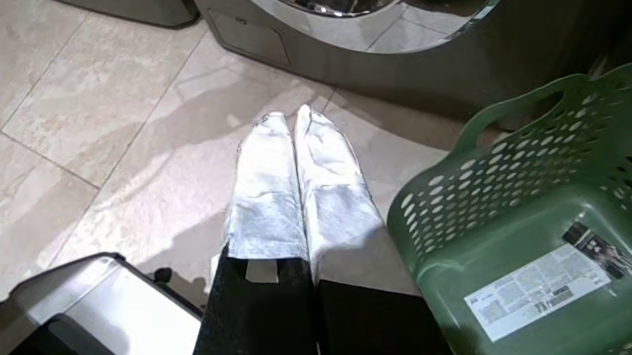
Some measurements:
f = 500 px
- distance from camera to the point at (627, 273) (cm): 77.4
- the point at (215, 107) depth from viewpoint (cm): 99.3
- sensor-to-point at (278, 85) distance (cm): 98.7
